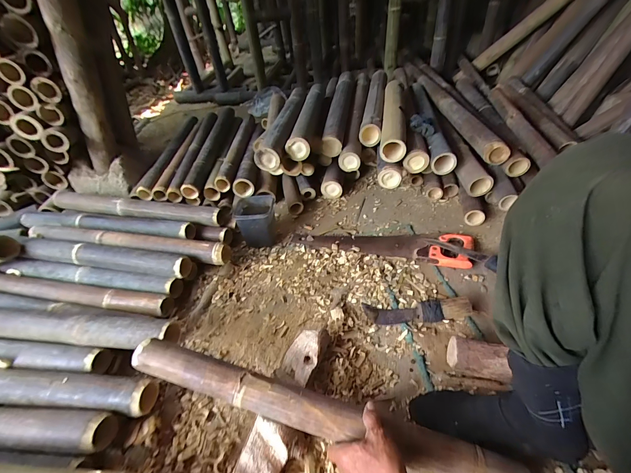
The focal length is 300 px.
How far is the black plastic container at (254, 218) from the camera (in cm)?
92.7
